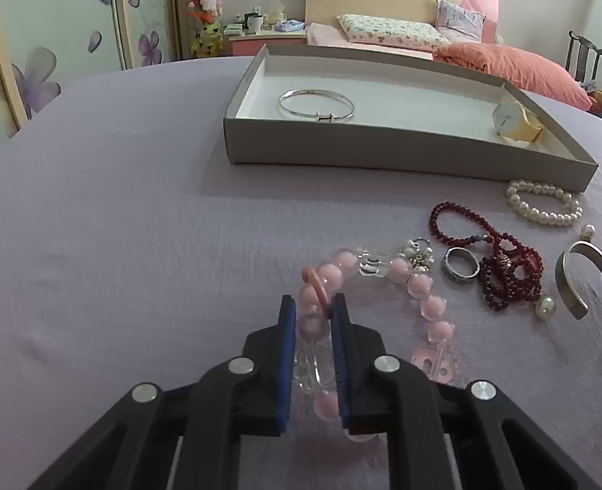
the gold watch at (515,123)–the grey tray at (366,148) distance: 18.0 cm
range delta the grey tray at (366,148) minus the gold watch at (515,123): -4.2 cm
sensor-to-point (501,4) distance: 157.1 cm
